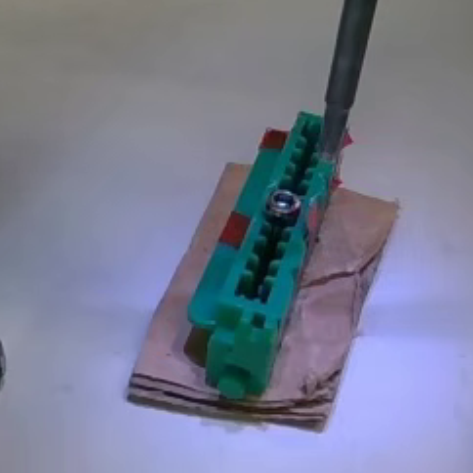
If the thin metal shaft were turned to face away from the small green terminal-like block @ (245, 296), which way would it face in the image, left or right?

right

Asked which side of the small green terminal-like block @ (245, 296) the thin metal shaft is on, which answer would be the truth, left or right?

right

